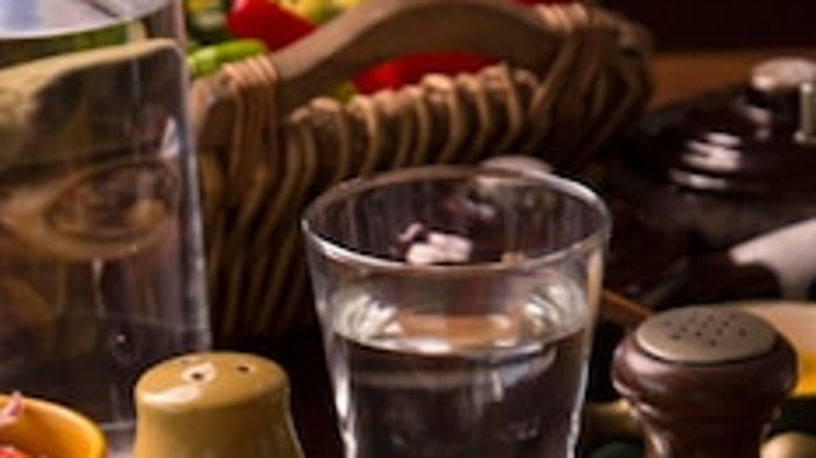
Between the water glass at column 460, row 372 and the wicker basket at column 379, row 131, the one closer to the camera is the water glass.
